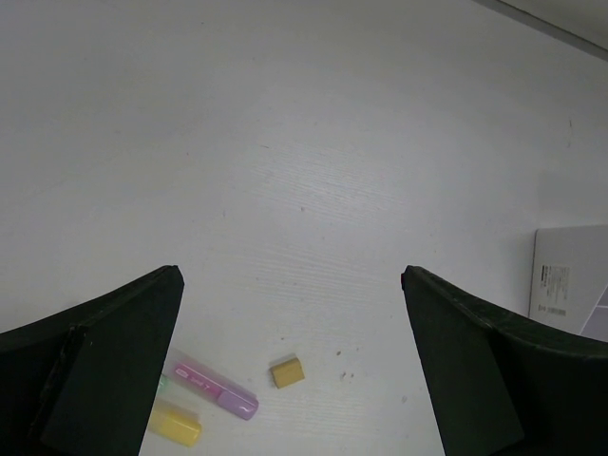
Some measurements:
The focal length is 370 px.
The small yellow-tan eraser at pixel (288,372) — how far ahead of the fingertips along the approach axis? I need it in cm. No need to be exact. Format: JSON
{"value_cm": 6}
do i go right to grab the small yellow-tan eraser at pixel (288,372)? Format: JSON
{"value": false}
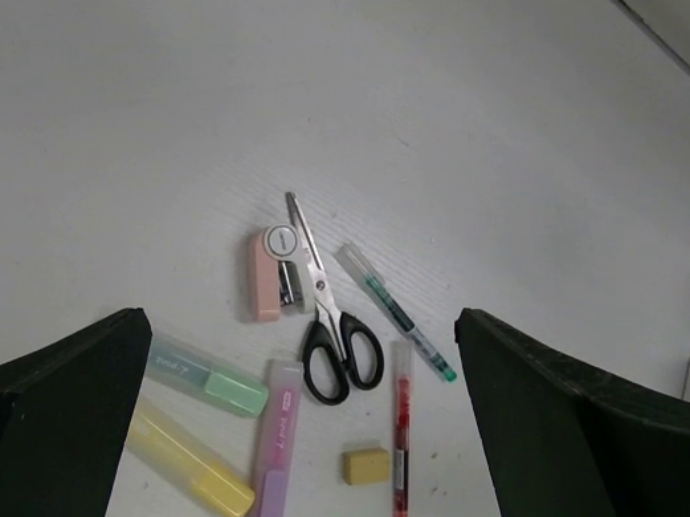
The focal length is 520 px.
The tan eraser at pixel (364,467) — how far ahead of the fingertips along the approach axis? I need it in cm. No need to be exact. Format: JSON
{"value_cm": 4}
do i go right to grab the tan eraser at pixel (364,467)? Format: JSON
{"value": true}
